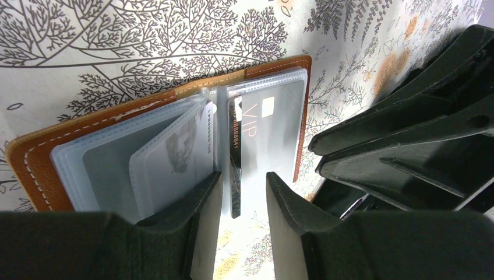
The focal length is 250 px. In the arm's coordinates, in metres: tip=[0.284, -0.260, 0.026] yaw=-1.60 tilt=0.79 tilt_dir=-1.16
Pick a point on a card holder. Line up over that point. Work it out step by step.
Card holder: pixel (40, 176)
Where the gripper would land: (241, 171)
Gap right in the picture ~ -0.085 m
Gap up in the picture ~ 0.040 m
Picture right, in the arm's axes = (cos(yaw), sin(yaw)) = (cos(-1.60), sin(-1.60)) = (-0.029, -1.000)
Picture up, in the arm's axes = (-sin(yaw), cos(yaw)) = (1.000, -0.029)
Move = gap right * picture right + gap up * picture up = -0.085 * (-0.029, -1.000) + 0.040 * (1.000, -0.029) = (0.042, 0.084) m
New position = tip + move = (0.284, -0.260) + (0.042, 0.084) = (0.326, -0.176) m
Distance to move = sqrt(0.042**2 + 0.084**2) = 0.094 m
Lined up to begin with (within 0.02 m)? 0.094 >= 0.02, so no
